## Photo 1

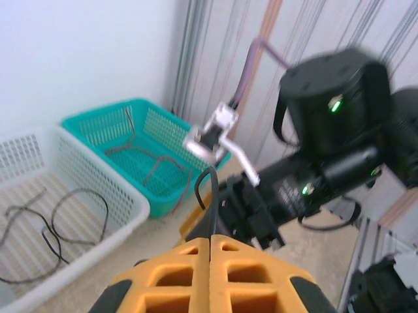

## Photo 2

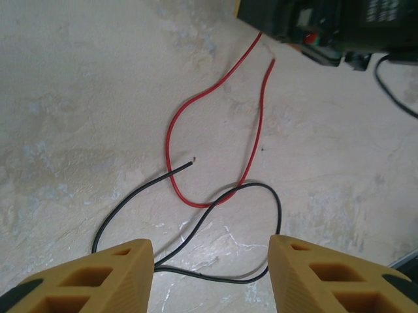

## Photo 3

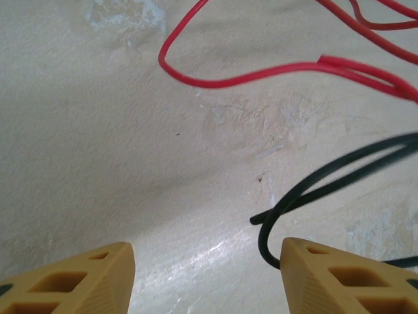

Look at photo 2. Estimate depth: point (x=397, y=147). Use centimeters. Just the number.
38.8
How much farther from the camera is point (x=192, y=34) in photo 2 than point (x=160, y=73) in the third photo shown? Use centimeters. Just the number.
9.6
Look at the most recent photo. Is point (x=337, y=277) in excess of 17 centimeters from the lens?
No
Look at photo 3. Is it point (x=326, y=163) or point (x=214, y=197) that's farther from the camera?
point (x=326, y=163)
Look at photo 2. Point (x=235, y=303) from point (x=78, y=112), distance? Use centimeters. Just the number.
22.2
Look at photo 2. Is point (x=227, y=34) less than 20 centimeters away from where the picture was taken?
No
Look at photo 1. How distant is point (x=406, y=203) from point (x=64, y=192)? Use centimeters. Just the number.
83.8
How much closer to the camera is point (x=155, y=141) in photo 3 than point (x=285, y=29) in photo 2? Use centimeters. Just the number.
2.4
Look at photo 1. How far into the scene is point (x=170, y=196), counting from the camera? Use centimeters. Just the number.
48.4
